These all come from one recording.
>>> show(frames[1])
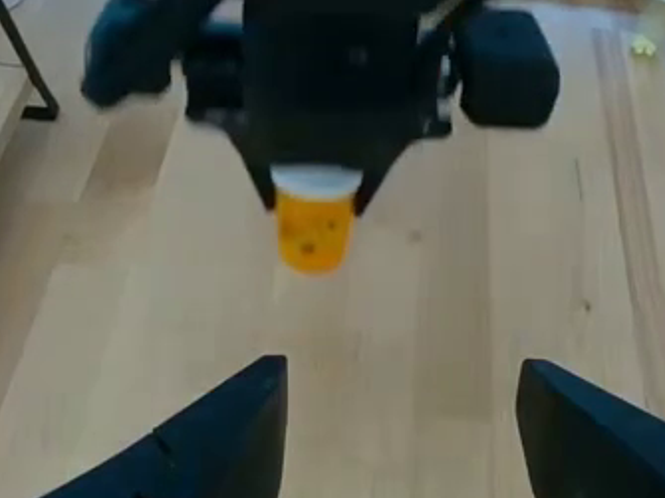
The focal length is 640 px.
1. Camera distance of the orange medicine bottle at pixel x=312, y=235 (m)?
0.318 meters
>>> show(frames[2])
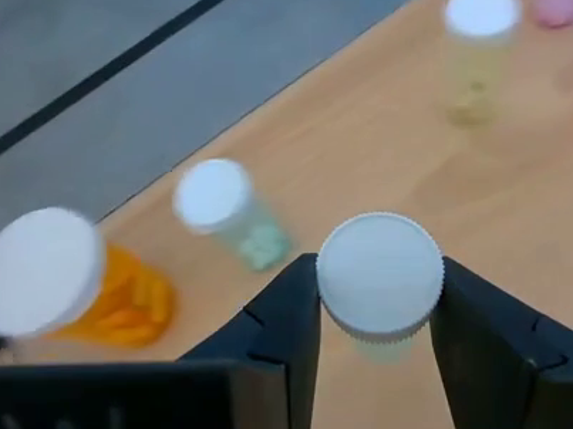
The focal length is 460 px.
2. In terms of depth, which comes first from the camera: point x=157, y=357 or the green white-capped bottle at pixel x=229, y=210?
the green white-capped bottle at pixel x=229, y=210
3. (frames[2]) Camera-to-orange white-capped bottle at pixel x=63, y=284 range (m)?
0.161 meters
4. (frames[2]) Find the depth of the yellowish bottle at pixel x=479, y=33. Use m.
0.162 meters
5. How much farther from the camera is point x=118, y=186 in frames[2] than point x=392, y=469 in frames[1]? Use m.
1.141 meters
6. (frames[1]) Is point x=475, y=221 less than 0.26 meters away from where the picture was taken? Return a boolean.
false
